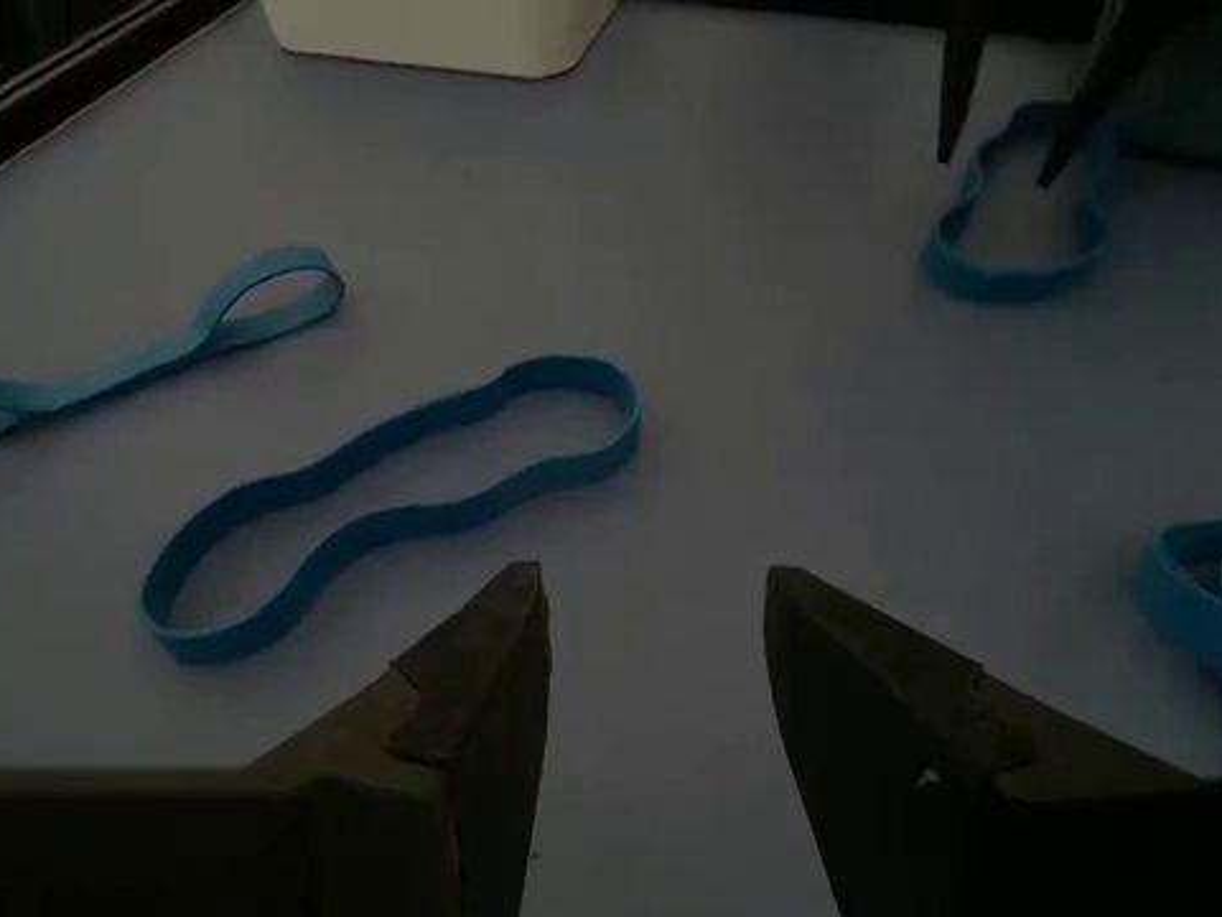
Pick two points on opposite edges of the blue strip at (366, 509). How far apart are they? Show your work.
True span ≈ 15.6 cm
Endpoints: (147, 618), (630, 378)
Apparent span = √((630 − 147)² + (618 − 378)²) = 539 px
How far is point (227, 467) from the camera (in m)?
0.260
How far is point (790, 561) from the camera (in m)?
0.232
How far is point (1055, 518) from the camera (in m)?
0.240
